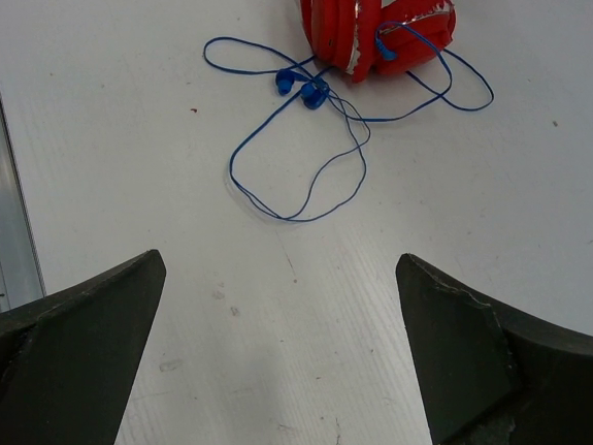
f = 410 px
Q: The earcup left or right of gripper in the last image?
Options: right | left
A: right
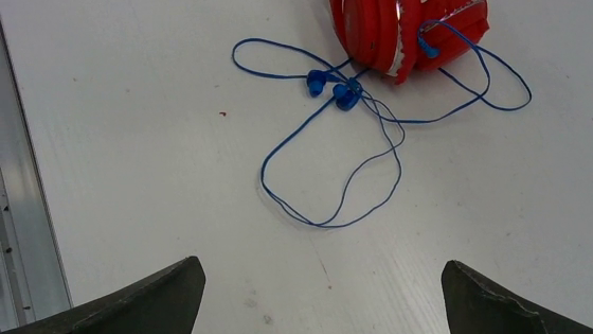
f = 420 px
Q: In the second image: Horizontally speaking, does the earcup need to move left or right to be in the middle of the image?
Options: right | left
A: left
